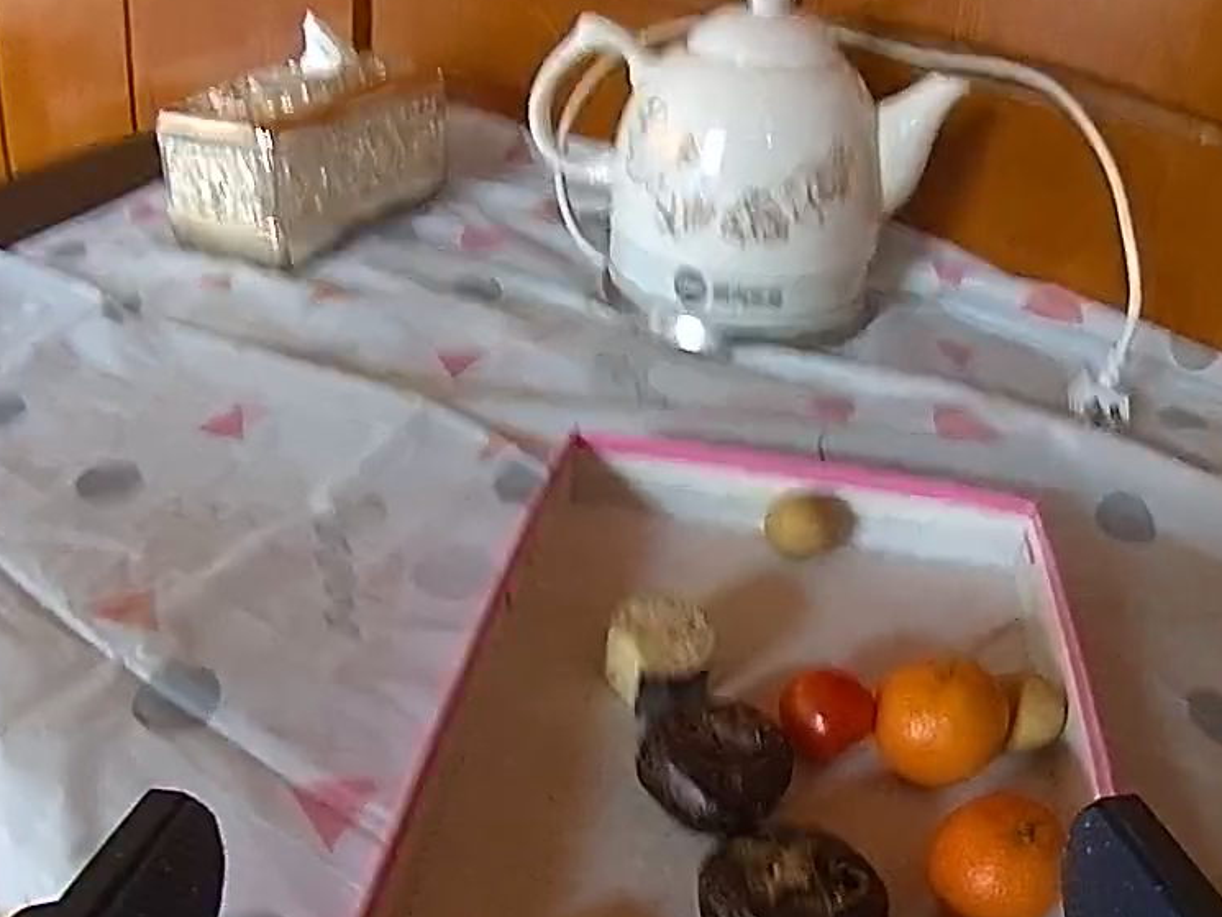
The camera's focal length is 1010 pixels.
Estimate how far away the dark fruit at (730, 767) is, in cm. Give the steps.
Actual size ≈ 4.2 cm
Edges: (637, 767), (793, 767)
Apparent size = 793 − 637 = 156 px
Depth = focal length × actual size / apparent size = 1010 × 4.2 / 156 = 27.2 cm
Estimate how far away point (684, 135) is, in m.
0.472
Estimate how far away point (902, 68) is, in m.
0.553
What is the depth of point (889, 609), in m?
0.352
